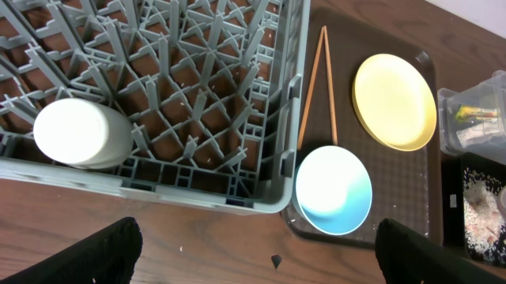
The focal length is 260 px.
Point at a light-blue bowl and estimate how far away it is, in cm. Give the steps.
Location: (333, 188)
Edges: (302, 163), (365, 217)
Size in pixels = sqrt((365 - 302)^2 + (217 - 163)^2) = 83 px
Actual size ≈ 11.3 cm
Distance = focal length * actual size / size in pixels = 260 * 11.3 / 83 = 35.4 cm
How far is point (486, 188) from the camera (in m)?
0.50
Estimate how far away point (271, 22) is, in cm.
41.8
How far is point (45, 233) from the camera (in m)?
0.28
